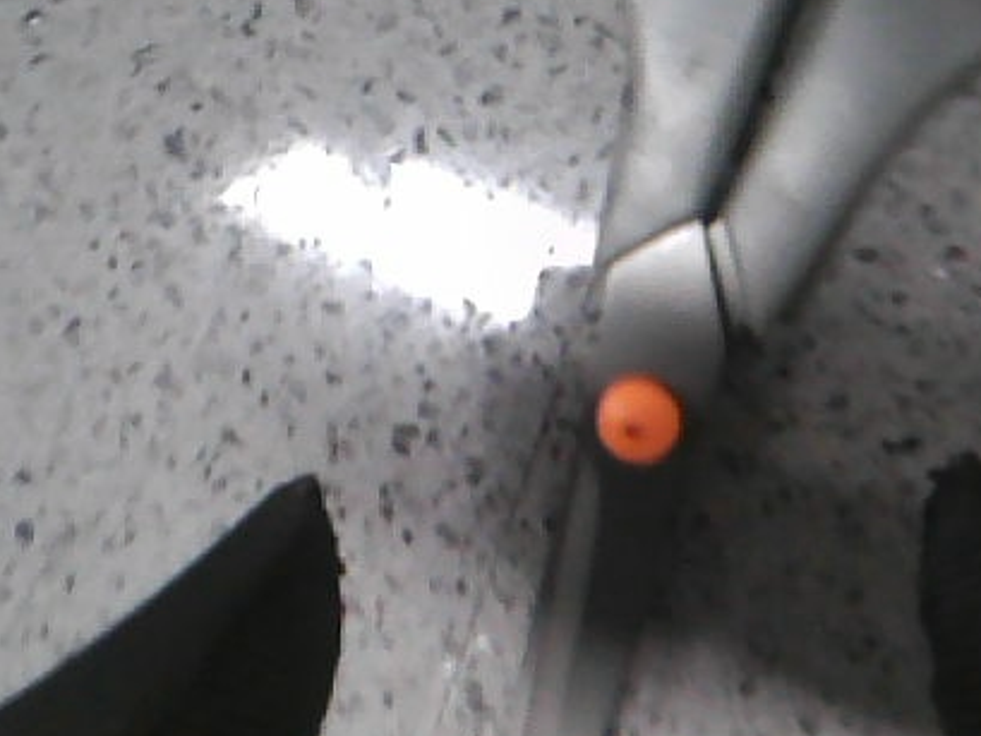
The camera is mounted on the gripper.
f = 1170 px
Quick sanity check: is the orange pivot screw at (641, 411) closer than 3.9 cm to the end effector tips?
yes
